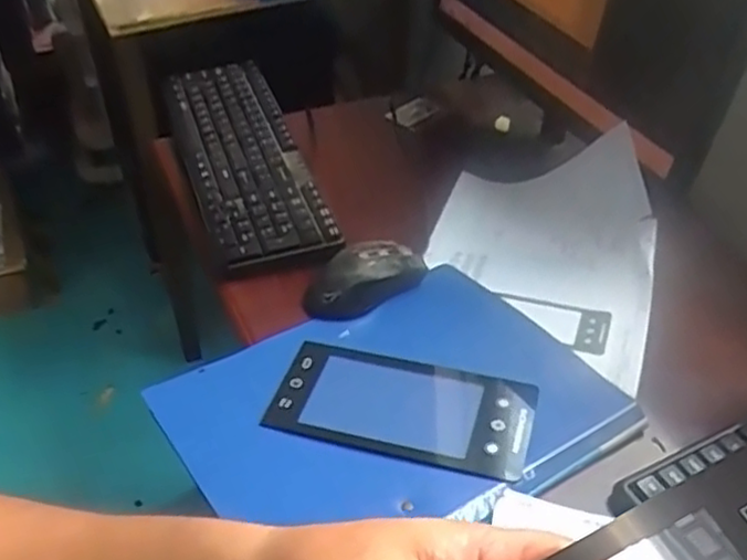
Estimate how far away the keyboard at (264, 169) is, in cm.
79.9
